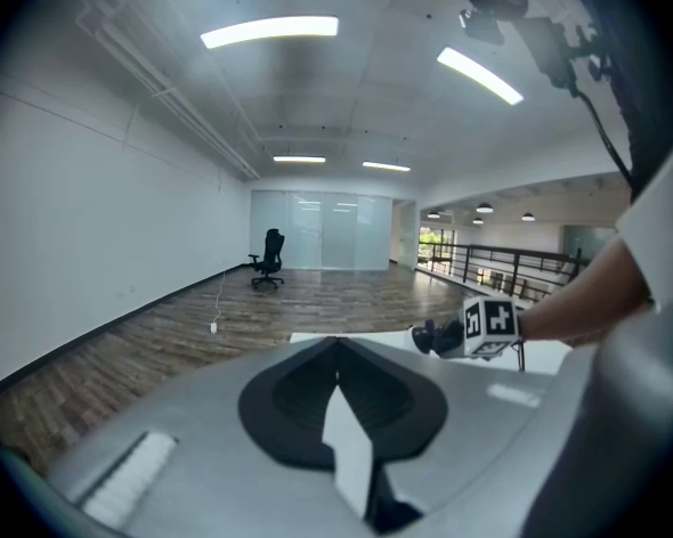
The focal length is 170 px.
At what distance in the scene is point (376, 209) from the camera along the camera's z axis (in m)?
4.479

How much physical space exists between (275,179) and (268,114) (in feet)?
5.556

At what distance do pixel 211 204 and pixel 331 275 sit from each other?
2903mm

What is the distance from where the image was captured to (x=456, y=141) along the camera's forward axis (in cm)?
287.9

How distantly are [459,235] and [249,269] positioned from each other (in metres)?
5.769

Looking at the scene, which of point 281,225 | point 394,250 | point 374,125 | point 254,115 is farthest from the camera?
point 394,250

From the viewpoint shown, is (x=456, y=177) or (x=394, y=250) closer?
(x=456, y=177)

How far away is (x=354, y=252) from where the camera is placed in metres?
4.612

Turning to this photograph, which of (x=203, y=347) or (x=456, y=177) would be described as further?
(x=456, y=177)

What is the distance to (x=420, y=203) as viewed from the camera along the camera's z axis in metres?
4.499

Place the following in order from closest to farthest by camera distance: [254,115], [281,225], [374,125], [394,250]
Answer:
[254,115] < [374,125] < [281,225] < [394,250]

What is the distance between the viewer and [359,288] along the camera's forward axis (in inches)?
123.41

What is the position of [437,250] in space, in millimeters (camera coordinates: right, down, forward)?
(2791, -488, 4383)

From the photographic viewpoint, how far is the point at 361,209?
442.2cm

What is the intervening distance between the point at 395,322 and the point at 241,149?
4.475m

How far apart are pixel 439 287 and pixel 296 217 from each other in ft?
12.287

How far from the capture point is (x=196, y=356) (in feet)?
3.716

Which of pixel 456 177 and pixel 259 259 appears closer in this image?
pixel 456 177

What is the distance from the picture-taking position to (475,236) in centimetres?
401.5

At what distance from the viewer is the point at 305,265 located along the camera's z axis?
4.501 metres

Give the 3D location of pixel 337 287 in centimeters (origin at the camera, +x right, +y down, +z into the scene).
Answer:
(1.1, 34.6, 315.3)

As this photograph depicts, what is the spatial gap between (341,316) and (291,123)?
378.1cm

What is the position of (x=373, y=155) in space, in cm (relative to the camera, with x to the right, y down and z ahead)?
(101.3, -301.7, 400.9)
